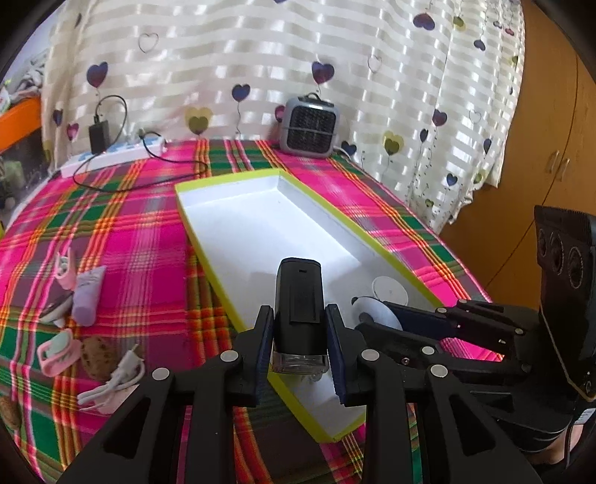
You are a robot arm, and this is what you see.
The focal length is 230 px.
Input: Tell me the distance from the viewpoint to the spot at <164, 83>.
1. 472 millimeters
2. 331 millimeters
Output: 2.
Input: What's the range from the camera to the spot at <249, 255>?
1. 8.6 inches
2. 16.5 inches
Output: 1.
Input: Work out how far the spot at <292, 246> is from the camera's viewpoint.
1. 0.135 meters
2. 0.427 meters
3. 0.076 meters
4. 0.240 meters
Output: 4.
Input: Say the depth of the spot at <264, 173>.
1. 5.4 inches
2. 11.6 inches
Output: 2.
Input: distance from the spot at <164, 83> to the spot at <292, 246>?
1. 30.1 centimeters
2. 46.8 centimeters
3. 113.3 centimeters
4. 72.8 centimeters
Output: 2.
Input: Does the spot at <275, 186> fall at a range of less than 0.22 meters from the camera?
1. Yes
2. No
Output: 2.
